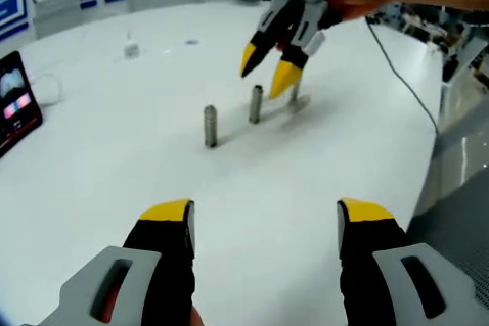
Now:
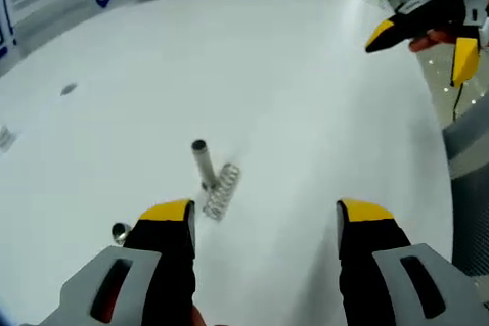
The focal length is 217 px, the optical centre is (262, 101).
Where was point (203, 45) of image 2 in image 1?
hidden
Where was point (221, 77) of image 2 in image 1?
hidden
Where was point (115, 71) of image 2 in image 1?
[230, 43]
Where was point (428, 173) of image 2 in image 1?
[416, 144]
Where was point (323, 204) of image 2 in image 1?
[348, 128]
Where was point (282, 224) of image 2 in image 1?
[325, 127]
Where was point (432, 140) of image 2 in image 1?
[426, 133]
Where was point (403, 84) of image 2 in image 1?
[420, 103]
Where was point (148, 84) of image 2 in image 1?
hidden
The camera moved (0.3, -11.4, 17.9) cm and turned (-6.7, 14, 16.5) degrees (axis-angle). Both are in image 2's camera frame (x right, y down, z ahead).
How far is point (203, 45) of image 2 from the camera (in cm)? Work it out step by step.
In image 1: hidden, so can't triangulate
Depth ≈ 40.3 cm
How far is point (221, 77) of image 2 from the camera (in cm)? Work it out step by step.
In image 1: hidden, so can't triangulate
Depth ≈ 31.6 cm
